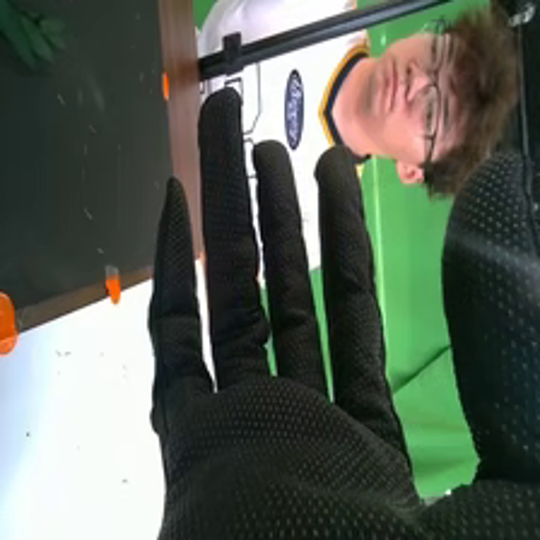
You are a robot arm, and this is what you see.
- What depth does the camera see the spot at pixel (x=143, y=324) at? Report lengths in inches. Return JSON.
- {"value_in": 9.3}
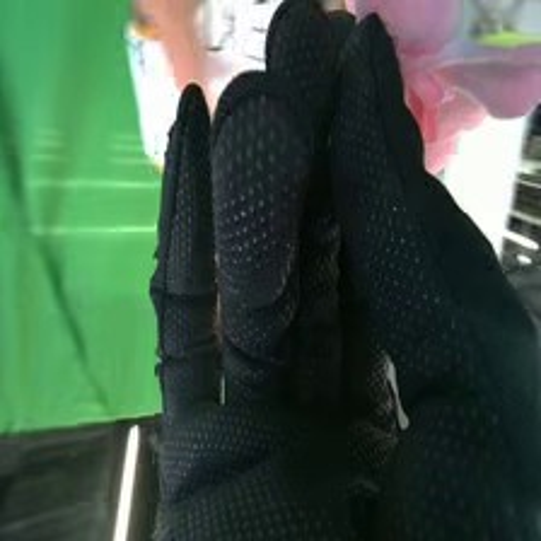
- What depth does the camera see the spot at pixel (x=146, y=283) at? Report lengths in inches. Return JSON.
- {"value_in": 42.2}
